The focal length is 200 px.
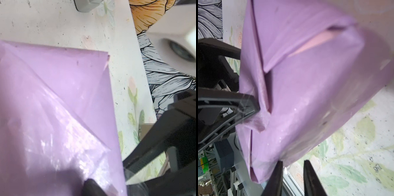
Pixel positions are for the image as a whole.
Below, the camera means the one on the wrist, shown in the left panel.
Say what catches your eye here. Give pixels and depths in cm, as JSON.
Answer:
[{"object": "paper", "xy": [21, 117], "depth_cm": 7.3}]

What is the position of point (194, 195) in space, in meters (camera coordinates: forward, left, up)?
(0.140, -0.047, -0.048)

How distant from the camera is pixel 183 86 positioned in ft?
2.312

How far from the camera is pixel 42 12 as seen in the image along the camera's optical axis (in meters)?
0.288

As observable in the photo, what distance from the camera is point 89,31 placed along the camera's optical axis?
15.95 inches

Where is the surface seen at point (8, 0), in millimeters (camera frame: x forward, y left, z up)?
(230, 111, 119)

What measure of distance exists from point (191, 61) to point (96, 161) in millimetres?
74

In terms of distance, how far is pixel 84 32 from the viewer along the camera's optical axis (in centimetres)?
39.0

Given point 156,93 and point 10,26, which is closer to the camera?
point 10,26

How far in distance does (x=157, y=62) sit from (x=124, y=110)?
0.913 feet

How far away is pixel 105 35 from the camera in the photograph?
1.534 ft

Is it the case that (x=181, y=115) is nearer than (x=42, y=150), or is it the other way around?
(x=42, y=150)

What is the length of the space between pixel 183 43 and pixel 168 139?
7.2 cm

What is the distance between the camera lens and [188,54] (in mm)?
133

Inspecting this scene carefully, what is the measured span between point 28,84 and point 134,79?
51.4 cm

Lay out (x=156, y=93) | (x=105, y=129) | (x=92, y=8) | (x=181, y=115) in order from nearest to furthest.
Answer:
1. (x=105, y=129)
2. (x=181, y=115)
3. (x=92, y=8)
4. (x=156, y=93)

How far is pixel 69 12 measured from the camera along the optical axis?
1.159ft

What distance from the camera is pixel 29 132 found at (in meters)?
0.075
